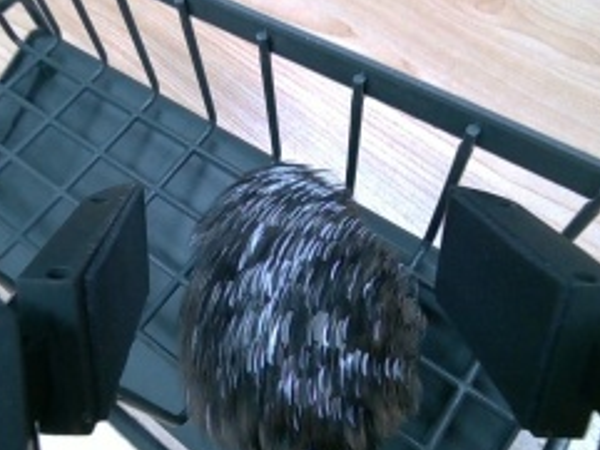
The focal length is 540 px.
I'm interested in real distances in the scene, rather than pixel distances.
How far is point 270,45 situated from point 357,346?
3.01 inches

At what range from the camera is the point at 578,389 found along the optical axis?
0.077 meters

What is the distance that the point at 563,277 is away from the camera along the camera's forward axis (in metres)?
0.073

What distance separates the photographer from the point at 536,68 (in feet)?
0.813

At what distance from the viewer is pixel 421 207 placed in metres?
0.219

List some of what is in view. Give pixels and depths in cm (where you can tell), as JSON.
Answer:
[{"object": "wire basket", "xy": [98, 133]}, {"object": "blurred steel scouring ball", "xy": [297, 319], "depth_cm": 10.1}]

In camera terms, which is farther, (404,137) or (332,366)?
(404,137)

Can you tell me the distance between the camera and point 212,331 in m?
0.106

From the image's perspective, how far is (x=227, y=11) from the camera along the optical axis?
13.3 cm

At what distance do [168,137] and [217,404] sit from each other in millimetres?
115

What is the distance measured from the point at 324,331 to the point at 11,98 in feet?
0.550

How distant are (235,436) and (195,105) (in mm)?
176

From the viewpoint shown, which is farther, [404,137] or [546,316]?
[404,137]

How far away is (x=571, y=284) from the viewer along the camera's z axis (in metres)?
0.072

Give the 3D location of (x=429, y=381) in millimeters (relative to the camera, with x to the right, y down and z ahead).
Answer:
(36, 44, 157)

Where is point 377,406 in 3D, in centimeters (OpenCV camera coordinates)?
(1.4, 3.4, 10.5)

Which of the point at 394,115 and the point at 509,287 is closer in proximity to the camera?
the point at 509,287

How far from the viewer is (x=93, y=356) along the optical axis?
0.071m
